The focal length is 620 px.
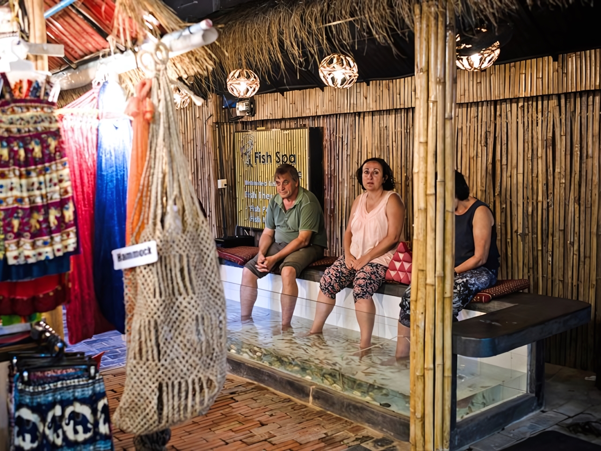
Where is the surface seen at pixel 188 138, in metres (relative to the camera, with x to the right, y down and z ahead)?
(-1.34, -1.04, 7.39)

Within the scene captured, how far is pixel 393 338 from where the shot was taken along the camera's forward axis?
139 inches

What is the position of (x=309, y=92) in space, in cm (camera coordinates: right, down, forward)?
(9, -134, 628)

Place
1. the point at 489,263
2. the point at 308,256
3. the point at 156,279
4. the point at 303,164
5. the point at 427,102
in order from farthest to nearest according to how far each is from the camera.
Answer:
the point at 303,164, the point at 308,256, the point at 489,263, the point at 427,102, the point at 156,279

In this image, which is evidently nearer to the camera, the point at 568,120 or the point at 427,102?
the point at 427,102

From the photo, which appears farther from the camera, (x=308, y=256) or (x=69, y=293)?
(x=308, y=256)

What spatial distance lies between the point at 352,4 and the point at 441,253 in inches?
69.3

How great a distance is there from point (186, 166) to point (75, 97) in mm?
4438

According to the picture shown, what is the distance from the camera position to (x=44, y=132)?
6.71 feet

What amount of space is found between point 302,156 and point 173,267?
14.5ft

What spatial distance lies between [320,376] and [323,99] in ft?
10.3

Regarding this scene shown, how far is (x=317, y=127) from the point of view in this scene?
6277 millimetres

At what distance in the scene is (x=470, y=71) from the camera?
493cm

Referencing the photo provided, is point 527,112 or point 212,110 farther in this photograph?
point 212,110

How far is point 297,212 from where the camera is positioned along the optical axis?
5.48m

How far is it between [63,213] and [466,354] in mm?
2159

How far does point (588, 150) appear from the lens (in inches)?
177

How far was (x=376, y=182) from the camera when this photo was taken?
194 inches

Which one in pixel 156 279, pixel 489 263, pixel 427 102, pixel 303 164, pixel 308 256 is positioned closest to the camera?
pixel 156 279

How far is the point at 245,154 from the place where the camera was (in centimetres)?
698

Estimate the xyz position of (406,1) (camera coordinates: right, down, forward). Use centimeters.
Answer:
(54, -115, 318)

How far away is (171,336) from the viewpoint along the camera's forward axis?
201 centimetres

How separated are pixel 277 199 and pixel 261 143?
1282 millimetres
